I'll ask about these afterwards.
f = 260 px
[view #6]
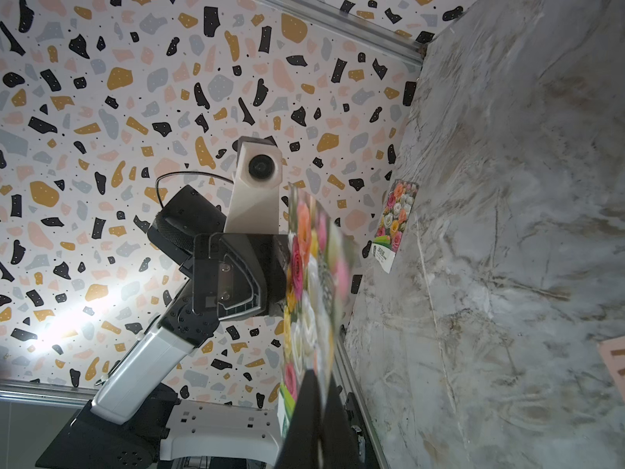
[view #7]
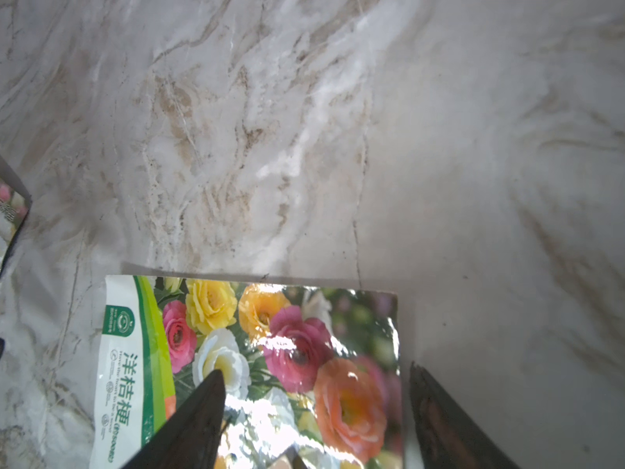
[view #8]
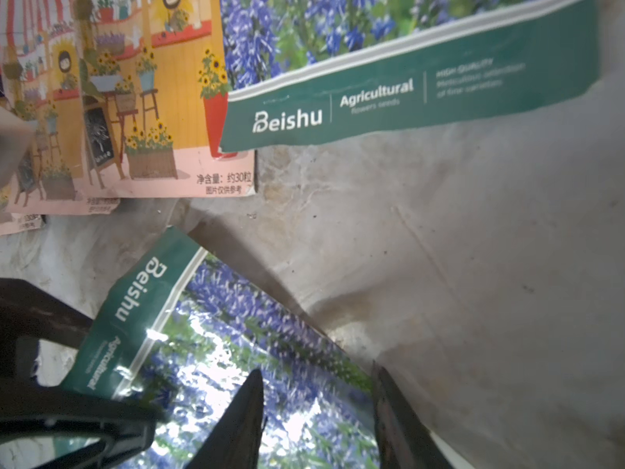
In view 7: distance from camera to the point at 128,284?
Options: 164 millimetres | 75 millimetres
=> 164 millimetres
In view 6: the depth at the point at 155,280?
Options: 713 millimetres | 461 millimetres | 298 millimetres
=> 713 millimetres
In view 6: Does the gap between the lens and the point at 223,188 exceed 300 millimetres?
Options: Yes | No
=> Yes
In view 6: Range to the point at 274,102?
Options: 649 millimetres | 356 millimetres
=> 649 millimetres
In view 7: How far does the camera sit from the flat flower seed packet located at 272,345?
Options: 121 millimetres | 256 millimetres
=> 121 millimetres
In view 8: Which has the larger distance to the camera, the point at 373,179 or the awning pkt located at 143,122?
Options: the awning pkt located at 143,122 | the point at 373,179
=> the awning pkt located at 143,122
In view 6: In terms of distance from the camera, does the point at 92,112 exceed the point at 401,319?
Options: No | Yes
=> Yes
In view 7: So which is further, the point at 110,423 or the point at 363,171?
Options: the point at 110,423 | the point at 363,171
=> the point at 110,423
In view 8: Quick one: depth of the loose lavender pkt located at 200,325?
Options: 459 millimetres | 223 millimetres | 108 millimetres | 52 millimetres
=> 108 millimetres
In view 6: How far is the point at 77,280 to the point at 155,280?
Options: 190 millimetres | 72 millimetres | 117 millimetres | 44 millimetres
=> 190 millimetres
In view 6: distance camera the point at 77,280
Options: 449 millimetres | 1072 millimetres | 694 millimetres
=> 694 millimetres
